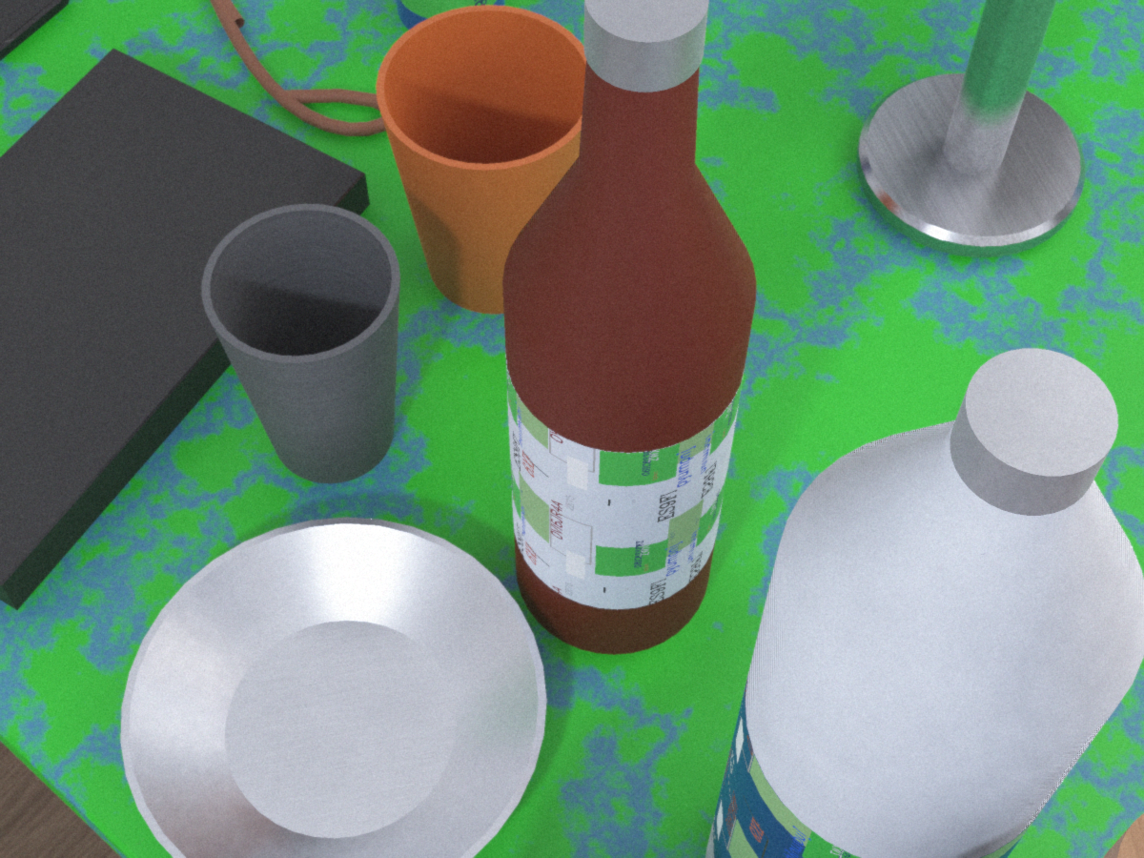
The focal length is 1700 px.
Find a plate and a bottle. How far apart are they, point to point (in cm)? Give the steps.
Plate: pixel (335, 700), depth ≈ 63.1 cm
Bottle: pixel (939, 632), depth ≈ 36.5 cm
Difference in the image plane ≈ 17.7 cm
Depth difference = 63.1 - 36.5 = 26.6 cm
Distance = sqrt(difference in the image plane^2 + depth difference^2) = sqrt(17.7^2 + 26.6^2) = 32.0 cm
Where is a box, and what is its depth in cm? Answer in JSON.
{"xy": [119, 287], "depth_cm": 70.6}
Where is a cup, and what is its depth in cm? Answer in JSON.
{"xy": [480, 115], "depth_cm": 71.3}
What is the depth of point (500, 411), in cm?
70.2
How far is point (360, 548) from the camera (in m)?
0.65
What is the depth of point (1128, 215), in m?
0.76
